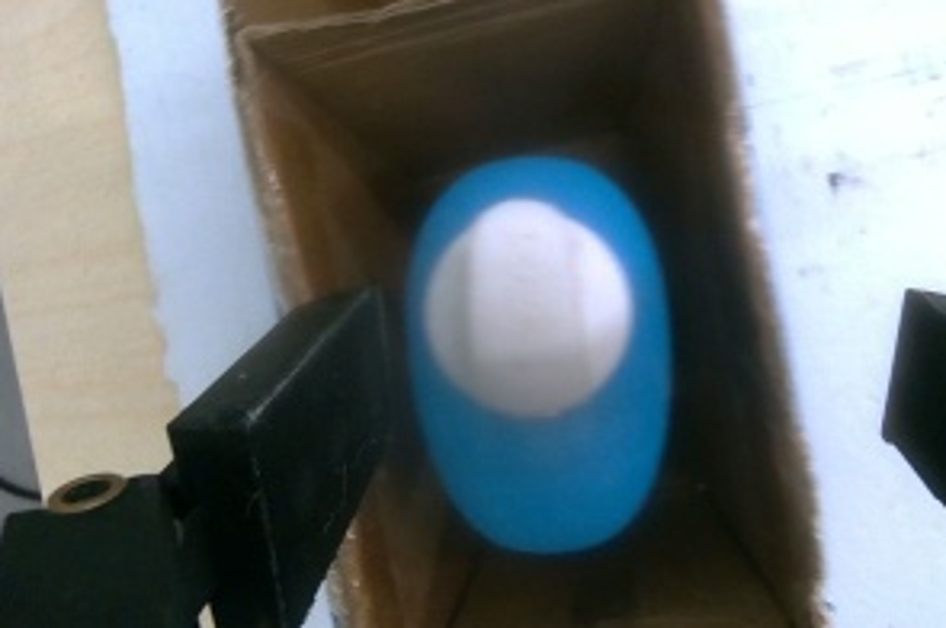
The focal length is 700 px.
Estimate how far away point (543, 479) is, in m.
0.129
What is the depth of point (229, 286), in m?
0.312
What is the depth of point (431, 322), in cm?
10.4
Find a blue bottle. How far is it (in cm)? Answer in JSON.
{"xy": [540, 354], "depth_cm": 10.5}
